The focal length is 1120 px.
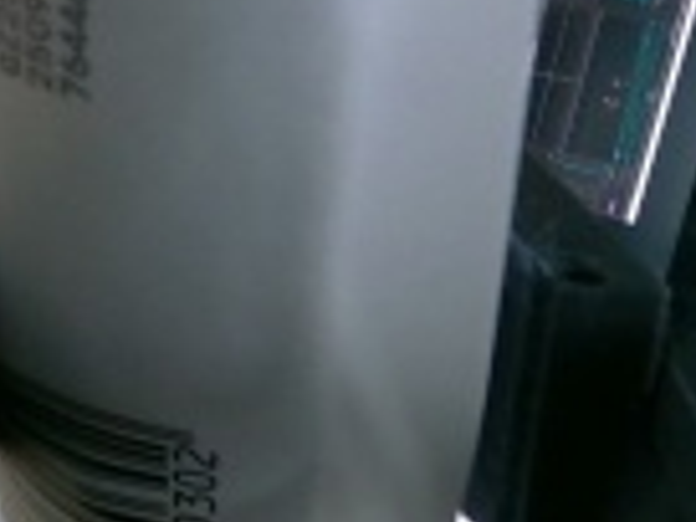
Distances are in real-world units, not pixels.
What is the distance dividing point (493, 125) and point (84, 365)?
31 mm

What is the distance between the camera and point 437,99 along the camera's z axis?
0.067 meters

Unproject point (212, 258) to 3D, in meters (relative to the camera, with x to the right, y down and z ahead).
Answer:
(-0.008, 0.000, 0.069)

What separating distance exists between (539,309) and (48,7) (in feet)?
0.130

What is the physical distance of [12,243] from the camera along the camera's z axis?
0.241 ft

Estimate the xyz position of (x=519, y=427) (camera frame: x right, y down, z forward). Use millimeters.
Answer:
(11, 11, 85)

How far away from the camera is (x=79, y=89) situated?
64 millimetres

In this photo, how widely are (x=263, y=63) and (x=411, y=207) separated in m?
0.014

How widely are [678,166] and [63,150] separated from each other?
1766 mm

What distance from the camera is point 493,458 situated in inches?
3.49

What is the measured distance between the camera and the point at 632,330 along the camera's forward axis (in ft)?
0.267

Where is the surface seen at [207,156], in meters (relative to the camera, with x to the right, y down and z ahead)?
(-0.008, -0.006, 0.065)

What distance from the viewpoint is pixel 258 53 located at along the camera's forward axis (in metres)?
0.061

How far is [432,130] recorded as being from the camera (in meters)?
0.068

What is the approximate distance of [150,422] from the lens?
0.077 meters

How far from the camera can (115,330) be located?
0.073 meters

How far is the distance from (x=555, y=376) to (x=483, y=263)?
1.2 centimetres
